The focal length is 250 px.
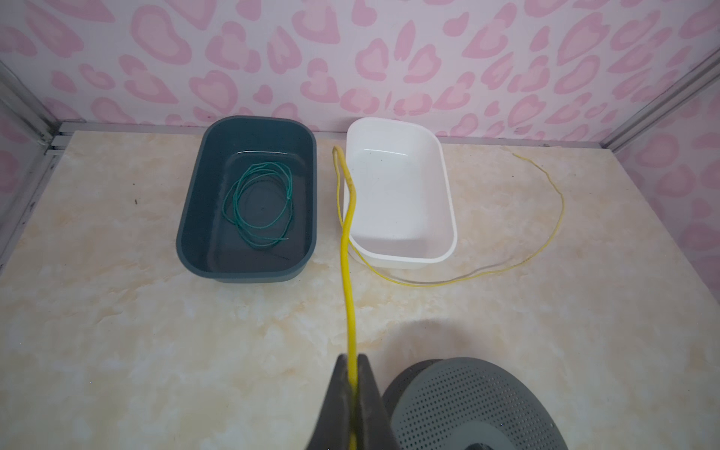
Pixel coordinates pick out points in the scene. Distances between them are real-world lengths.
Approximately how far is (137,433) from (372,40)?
55.5cm

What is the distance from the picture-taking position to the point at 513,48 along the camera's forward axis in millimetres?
423

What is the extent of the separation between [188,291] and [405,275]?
0.303 metres

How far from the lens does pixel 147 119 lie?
0.458m

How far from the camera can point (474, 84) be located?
47.1cm

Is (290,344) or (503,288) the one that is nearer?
(290,344)

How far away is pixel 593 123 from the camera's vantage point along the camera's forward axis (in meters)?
0.587

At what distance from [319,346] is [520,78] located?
0.557m

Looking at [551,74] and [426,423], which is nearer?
[426,423]

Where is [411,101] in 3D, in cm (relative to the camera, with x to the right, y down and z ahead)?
(11.9, -22.3, 48.7)

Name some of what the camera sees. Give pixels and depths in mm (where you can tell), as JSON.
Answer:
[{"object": "tray", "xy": [405, 261], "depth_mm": 353}, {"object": "wire", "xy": [348, 296]}]

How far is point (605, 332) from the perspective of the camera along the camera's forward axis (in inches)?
15.58

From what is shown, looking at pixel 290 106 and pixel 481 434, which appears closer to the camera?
pixel 481 434

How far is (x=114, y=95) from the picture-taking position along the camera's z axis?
415 millimetres

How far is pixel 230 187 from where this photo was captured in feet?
1.330

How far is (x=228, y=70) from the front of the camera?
0.403m

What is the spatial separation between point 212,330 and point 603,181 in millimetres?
796

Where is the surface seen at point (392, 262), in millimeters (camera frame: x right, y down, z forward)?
(58, 50, 357)
